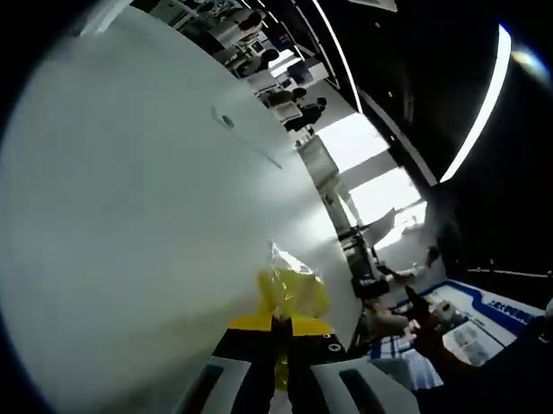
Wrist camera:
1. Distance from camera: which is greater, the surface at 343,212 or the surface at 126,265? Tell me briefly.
My answer is the surface at 343,212.
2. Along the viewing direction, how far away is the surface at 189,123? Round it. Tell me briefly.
I'd say 0.27 metres.
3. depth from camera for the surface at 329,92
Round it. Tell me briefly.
Maybe 5.33 metres.
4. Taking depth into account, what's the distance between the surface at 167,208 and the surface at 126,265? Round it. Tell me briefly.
0.08 metres or so.
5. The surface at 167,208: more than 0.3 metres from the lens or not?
No
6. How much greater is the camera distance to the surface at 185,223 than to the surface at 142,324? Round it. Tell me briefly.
Roughly 0.09 metres.
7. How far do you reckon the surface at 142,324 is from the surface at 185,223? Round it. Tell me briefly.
approx 0.11 metres
